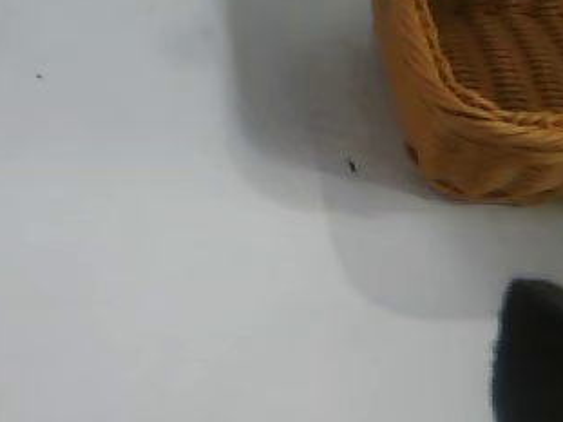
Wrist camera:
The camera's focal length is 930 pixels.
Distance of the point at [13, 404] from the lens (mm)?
382
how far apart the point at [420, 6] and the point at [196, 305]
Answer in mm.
173
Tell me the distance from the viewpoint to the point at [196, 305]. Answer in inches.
16.6
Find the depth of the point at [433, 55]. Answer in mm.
408
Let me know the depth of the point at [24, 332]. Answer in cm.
39.9
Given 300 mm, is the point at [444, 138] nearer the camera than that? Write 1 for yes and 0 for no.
0
